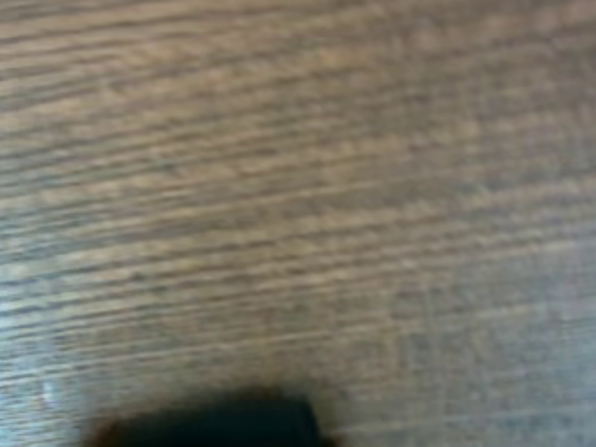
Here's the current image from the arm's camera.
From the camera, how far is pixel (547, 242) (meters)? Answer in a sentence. The z-distance from the camera to pixel (547, 242) is 0.105 m.
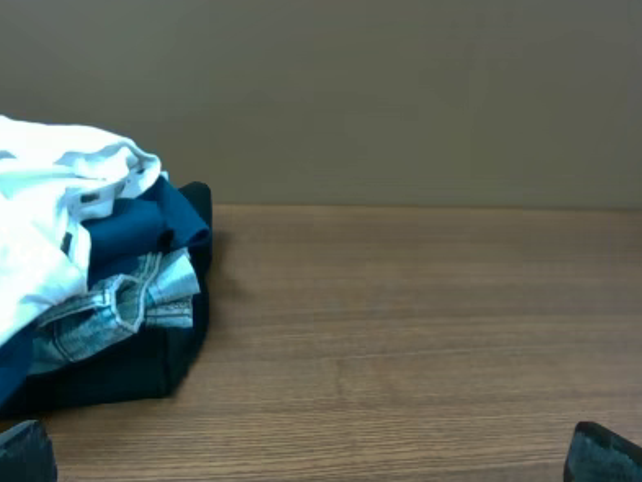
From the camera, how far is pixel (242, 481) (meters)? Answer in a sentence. The z-distance from the camera to pixel (242, 481) is 0.286 m.
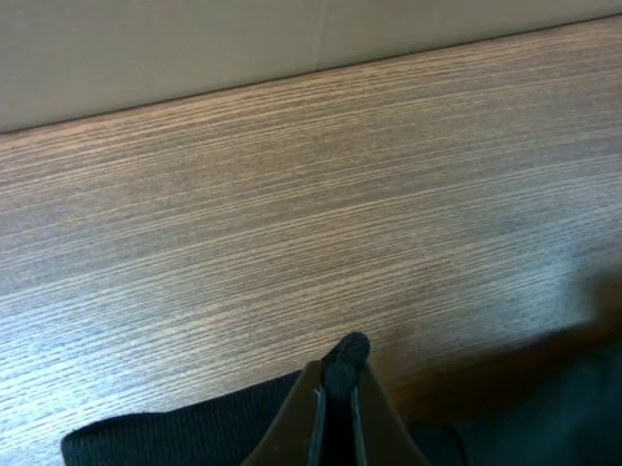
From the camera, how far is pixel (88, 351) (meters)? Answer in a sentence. The z-distance from the camera to pixel (88, 351) is 0.246 m.
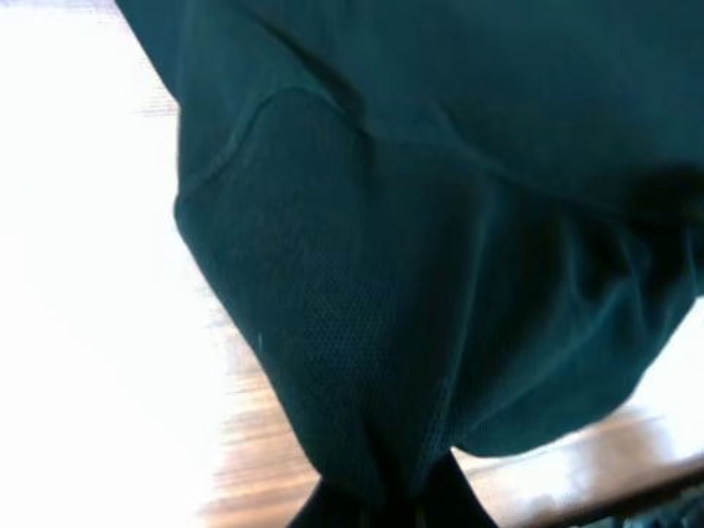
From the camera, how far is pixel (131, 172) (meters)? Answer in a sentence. The z-distance from the camera to pixel (131, 172) is 0.278 m.
